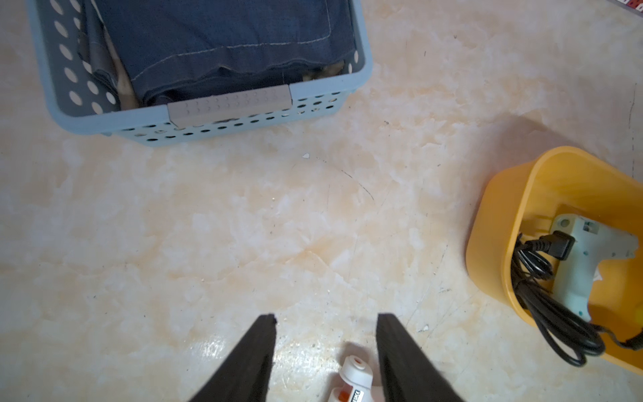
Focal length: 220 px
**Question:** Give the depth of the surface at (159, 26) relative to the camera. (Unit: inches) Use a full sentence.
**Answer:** Seen from the camera, the surface at (159, 26) lies at a depth of 6.3 inches.

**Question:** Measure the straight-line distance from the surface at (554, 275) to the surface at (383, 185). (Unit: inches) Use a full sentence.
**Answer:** Taking depth into account, the surface at (554, 275) and the surface at (383, 185) are 9.0 inches apart.

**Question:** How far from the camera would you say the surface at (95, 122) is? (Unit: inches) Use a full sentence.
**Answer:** The camera is separated from the surface at (95, 122) by 5.4 inches.

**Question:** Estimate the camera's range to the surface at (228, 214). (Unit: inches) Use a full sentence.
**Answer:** From the look of it, the surface at (228, 214) is 8.9 inches from the camera.

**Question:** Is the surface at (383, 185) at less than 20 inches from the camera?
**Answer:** yes

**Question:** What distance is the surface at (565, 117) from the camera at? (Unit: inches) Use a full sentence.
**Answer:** The surface at (565, 117) has a depth from the camera of 11.6 inches.

